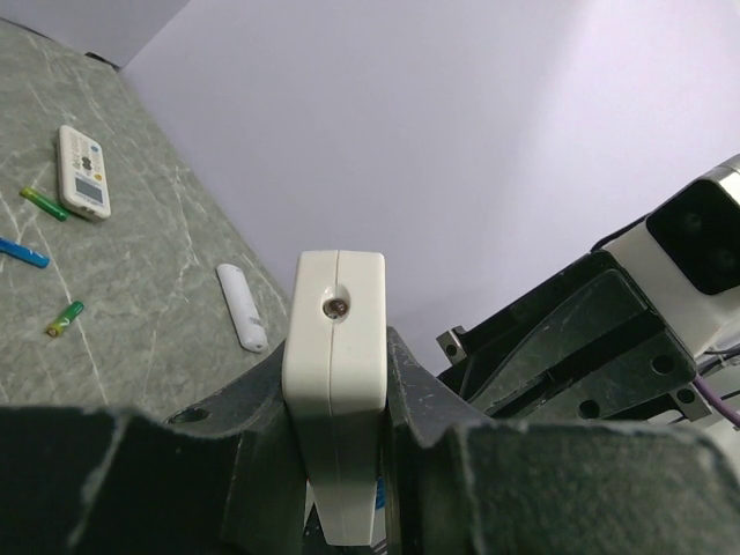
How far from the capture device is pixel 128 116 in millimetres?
711

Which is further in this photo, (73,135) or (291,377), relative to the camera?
(73,135)

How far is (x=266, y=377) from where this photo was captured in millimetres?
99

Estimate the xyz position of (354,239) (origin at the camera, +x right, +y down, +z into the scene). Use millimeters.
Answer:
(-25, -73, 816)

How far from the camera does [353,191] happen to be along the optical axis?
79.8 centimetres

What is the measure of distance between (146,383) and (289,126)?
52.4 cm

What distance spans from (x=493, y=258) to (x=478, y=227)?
0.200 feet

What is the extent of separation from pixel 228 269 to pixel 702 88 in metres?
0.777

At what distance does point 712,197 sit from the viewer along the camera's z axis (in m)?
0.162

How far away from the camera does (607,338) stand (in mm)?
179

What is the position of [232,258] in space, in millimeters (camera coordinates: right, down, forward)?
(-216, -35, 721)

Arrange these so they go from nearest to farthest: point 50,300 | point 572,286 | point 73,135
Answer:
point 572,286
point 50,300
point 73,135

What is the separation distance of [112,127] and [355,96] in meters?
0.378

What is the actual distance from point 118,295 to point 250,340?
180 millimetres

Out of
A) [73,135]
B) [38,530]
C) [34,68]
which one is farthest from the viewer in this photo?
[34,68]

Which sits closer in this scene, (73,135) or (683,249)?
(683,249)

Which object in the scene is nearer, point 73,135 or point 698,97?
point 73,135

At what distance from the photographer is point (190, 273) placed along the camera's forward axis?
1.949 feet

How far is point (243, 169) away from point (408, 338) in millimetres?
431

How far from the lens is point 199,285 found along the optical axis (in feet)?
1.954

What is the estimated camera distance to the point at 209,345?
21.18 inches

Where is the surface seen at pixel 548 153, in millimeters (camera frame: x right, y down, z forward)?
(298, -210, 745)

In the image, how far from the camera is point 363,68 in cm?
75.5
